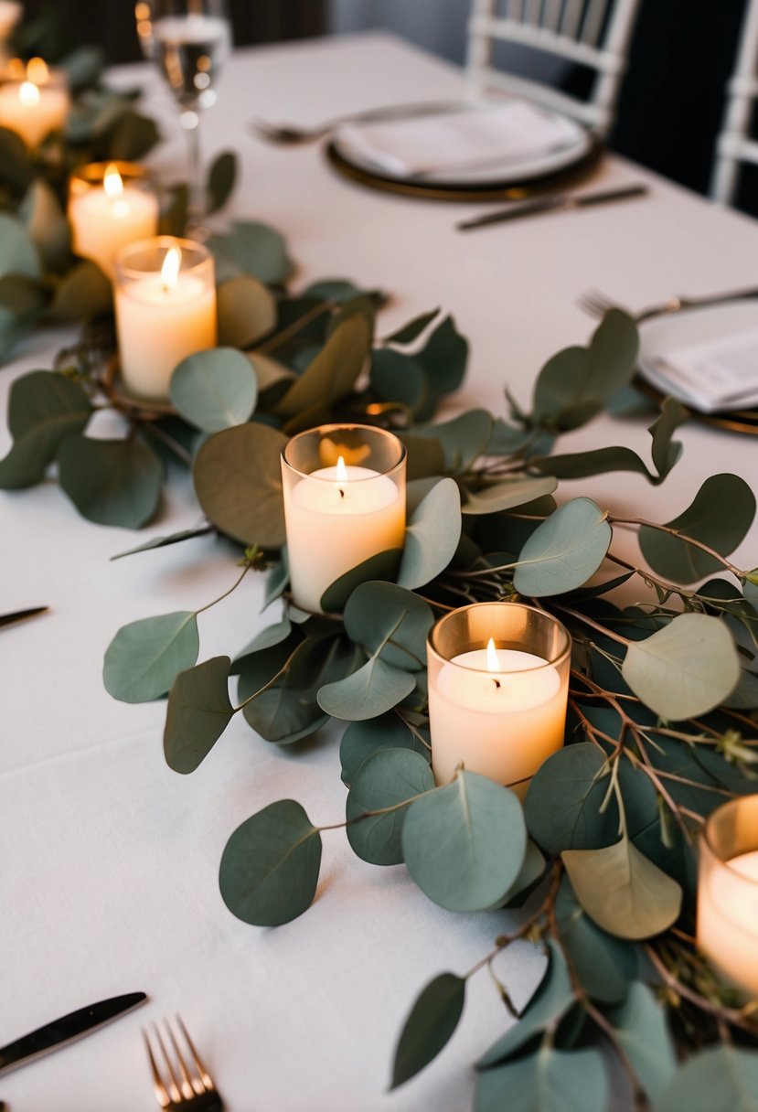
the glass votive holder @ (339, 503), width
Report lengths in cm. Around 6.5 centimetres
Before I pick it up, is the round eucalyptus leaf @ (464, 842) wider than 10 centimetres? No
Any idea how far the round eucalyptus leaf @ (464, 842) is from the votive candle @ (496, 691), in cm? Around 7.2 centimetres
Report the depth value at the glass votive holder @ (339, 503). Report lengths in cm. Around 92.2 centimetres
